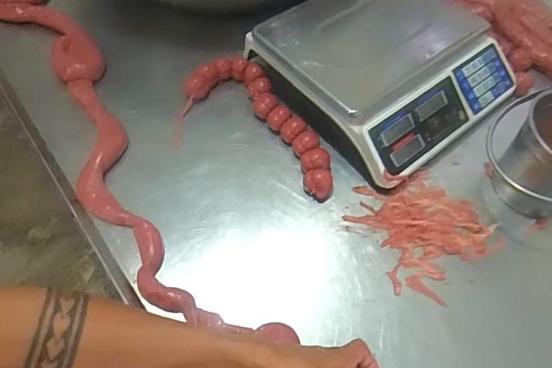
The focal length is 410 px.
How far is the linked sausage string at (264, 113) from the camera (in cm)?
64.2
